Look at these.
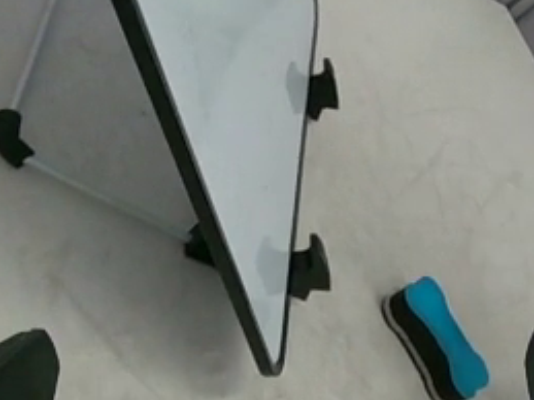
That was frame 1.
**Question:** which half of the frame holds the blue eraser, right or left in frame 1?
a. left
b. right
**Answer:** b

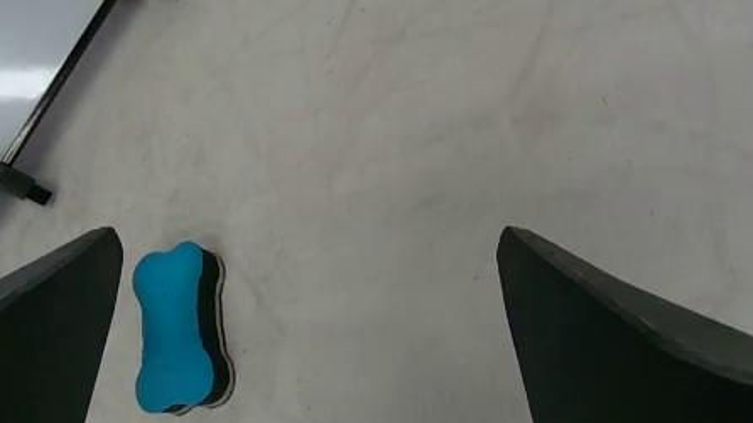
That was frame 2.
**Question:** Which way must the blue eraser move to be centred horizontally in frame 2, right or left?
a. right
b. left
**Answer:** a

